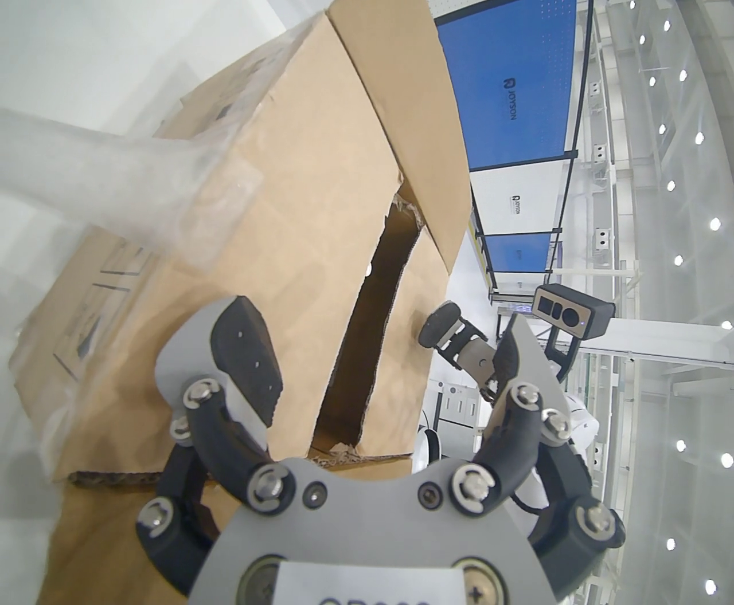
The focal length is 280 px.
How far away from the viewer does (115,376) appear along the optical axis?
0.268 ft

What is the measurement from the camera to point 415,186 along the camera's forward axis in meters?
0.248

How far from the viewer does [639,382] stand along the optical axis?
4.871m

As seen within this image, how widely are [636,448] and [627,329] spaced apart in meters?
2.274

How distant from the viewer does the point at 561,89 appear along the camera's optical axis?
6.469 ft

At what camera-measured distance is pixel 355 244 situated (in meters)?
0.180

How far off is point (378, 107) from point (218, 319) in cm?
17.9

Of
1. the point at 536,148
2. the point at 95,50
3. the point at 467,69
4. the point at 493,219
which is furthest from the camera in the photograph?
the point at 493,219

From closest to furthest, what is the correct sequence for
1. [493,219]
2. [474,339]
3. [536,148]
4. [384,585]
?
[384,585], [474,339], [536,148], [493,219]

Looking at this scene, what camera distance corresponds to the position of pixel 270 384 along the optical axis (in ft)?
0.359

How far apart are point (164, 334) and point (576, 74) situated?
2882mm

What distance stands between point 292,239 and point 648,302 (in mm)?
6500

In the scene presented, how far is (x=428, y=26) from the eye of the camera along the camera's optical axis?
21.0 centimetres

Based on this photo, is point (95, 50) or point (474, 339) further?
point (474, 339)

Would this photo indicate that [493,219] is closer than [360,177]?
No

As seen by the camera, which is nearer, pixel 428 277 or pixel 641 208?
pixel 428 277

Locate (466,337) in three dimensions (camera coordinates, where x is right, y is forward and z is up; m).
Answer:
(0.102, 0.300, -0.038)

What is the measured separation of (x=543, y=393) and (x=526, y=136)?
3.153 m

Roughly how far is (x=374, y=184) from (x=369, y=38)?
3.46 inches

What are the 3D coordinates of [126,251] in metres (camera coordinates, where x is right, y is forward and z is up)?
(-0.102, 0.108, 0.021)

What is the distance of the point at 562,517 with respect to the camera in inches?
2.45

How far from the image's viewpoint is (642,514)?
13.665ft

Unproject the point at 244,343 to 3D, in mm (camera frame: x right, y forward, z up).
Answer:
(-48, 101, -15)
